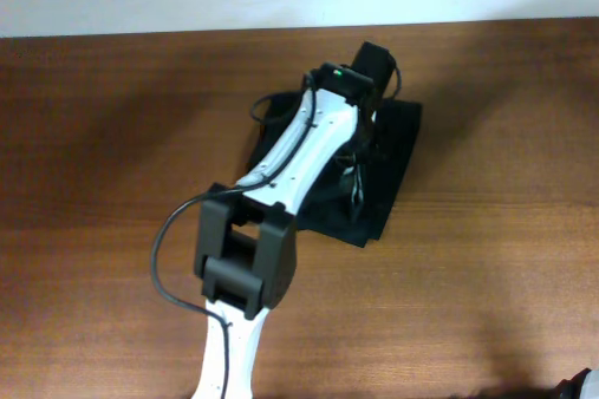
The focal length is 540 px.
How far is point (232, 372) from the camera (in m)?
0.616
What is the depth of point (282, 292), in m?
0.581
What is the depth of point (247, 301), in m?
0.554
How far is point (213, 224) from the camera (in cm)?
52.8
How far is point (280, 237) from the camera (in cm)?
50.9
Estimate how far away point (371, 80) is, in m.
0.648
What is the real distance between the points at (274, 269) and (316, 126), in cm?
16.6
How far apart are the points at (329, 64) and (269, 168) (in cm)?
17.5
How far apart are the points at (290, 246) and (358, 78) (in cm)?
22.8
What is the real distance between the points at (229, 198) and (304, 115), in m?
0.138
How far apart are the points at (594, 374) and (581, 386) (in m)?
0.027
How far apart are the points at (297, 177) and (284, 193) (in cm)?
2.5
